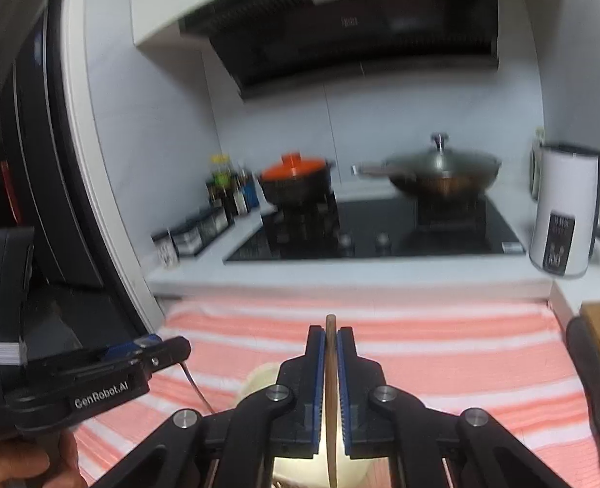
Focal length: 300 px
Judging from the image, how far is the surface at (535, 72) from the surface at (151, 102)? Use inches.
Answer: 51.2 in
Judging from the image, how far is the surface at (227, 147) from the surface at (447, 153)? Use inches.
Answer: 34.1 in
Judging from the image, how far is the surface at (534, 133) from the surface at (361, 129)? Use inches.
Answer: 25.2 in
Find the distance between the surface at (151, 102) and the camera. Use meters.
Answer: 0.816 m
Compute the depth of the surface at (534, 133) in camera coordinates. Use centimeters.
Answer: 74.4 cm
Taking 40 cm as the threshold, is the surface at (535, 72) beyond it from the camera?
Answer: yes
